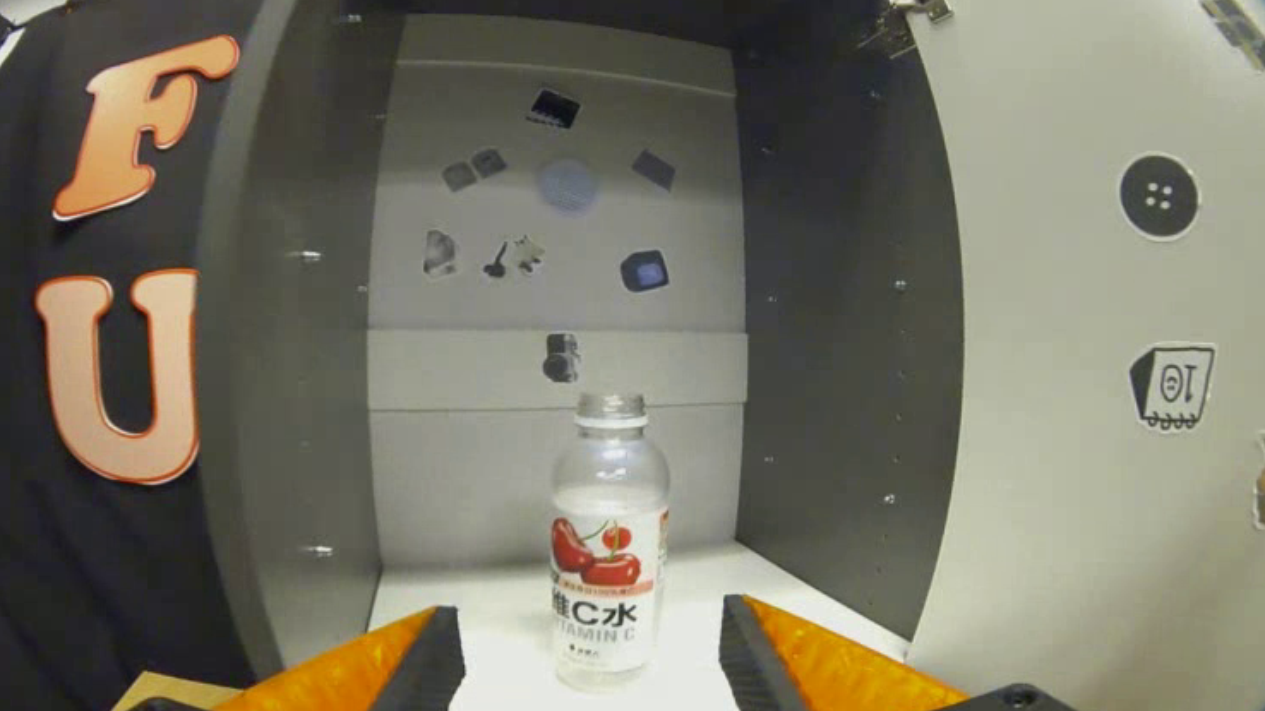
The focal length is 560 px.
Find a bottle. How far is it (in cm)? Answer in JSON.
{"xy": [612, 470], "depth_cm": 27.0}
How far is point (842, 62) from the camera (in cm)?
35.4
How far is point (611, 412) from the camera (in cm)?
27.4
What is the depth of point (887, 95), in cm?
31.4
